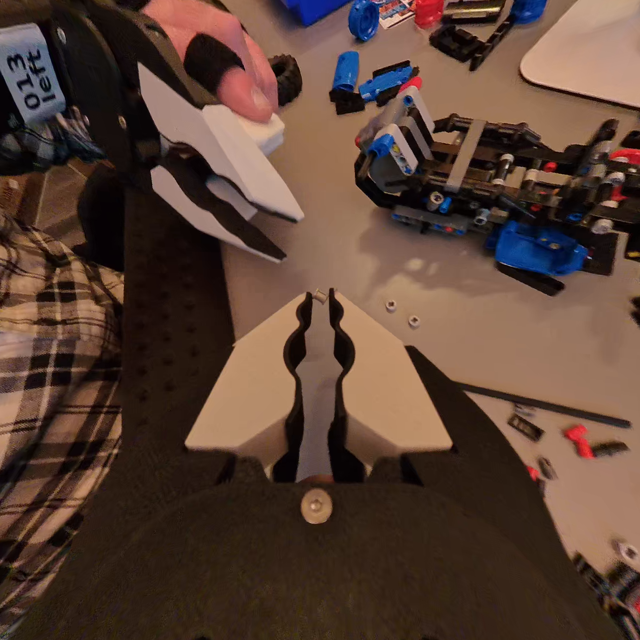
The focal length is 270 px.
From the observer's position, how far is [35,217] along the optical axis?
1777 millimetres

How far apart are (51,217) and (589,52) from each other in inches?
98.03

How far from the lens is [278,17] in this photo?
1.305 feet

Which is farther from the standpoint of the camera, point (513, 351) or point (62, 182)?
point (62, 182)

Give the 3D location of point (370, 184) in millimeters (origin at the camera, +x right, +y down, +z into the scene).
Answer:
(38, -103, 204)

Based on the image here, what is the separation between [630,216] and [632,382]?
3.65 inches

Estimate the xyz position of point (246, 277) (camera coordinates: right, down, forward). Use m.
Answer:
(-0.069, -0.040, 0.251)

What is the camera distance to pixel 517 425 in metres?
0.159

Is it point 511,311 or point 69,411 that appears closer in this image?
point 511,311

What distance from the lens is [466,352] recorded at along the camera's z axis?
0.182m

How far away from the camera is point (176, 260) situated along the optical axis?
253 millimetres

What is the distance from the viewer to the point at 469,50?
0.872 ft

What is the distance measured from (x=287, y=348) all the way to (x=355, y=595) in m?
0.064

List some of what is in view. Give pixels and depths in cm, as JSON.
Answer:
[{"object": "blocky half-built car", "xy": [485, 187], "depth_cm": 15.4}]

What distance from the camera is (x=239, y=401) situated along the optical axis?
0.074 m

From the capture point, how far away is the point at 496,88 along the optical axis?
25.1cm

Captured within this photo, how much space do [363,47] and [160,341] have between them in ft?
1.327
